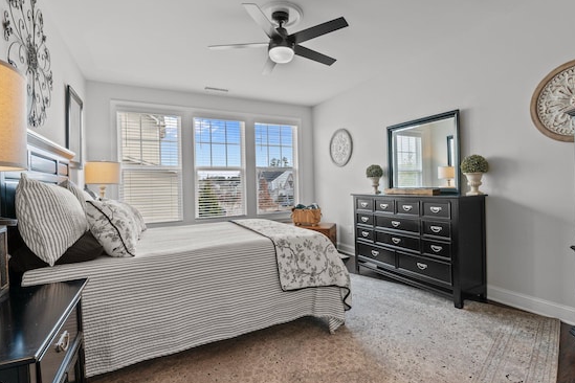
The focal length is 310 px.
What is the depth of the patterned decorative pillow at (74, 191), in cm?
217.5
